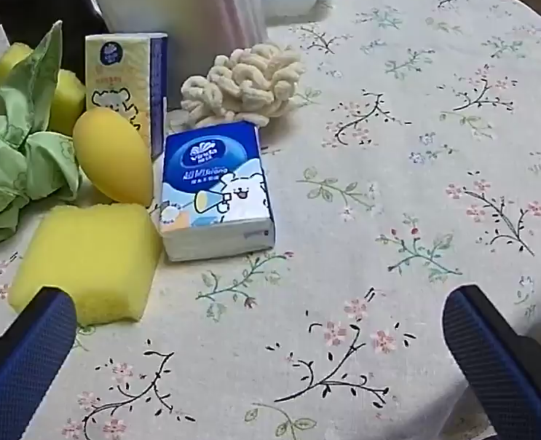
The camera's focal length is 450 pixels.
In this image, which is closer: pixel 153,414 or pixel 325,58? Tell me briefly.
Pixel 153,414 is in front.
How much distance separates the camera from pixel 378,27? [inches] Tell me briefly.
Roughly 13.6 inches from the viewpoint.
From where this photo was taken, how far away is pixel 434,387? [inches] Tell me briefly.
The depth is 6.6 inches.
